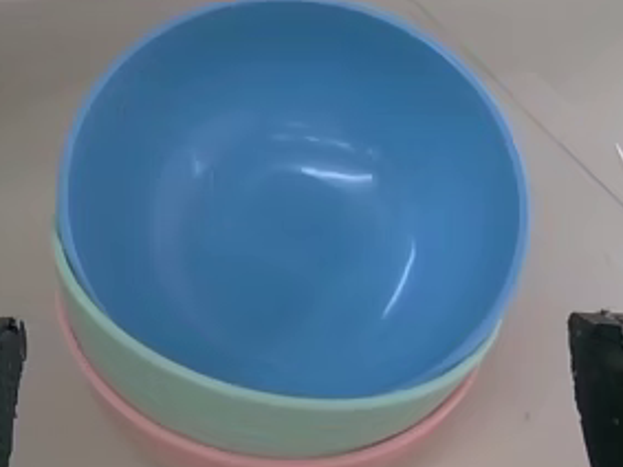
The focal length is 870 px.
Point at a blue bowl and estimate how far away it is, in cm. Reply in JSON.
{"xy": [298, 203], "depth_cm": 30.5}
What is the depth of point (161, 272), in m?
0.290
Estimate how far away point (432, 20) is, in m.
0.481
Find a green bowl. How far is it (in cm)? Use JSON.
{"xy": [223, 415], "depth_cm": 21.5}
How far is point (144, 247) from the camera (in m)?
0.284
